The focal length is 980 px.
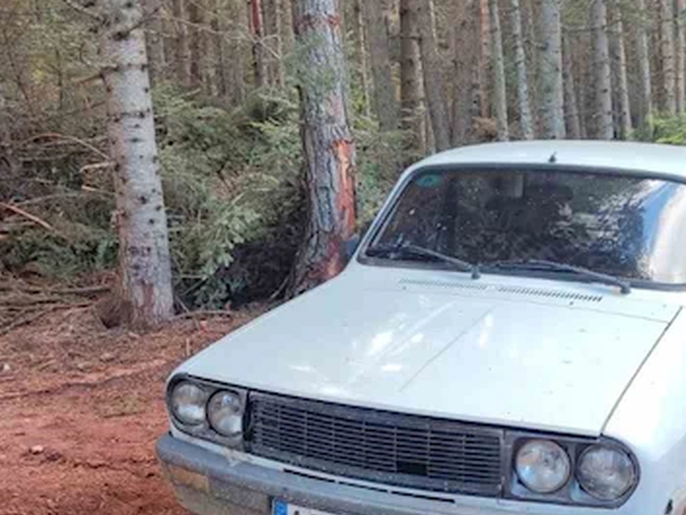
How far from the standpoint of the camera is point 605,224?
450cm

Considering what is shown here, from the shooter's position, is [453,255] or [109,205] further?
[109,205]

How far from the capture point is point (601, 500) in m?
3.05

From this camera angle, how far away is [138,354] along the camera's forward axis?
7832 millimetres

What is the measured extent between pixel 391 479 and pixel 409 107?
16.6m

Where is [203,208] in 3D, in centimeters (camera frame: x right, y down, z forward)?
(-138, -46, 993)

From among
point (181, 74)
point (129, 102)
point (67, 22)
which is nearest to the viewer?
point (129, 102)

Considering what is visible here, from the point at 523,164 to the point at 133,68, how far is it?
4349mm

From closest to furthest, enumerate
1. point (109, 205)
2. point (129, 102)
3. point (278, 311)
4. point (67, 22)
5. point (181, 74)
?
point (278, 311)
point (129, 102)
point (109, 205)
point (67, 22)
point (181, 74)

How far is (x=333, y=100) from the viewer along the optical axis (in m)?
8.35

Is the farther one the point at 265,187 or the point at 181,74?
the point at 181,74

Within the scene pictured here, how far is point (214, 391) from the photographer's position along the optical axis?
3737 millimetres

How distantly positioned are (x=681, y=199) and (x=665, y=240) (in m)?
0.27

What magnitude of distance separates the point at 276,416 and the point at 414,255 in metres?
1.46

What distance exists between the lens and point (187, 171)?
10.7 meters

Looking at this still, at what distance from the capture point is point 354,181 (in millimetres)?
8704

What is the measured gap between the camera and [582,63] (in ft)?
108

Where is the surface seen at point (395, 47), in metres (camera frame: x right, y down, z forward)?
(1.80, -6.92, 33.83)

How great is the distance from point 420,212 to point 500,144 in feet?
2.32

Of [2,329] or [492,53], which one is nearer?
[2,329]

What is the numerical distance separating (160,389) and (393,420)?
159 inches

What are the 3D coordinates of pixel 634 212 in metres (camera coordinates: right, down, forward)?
(1.34, -0.20, 4.50)

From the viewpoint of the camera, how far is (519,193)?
474cm
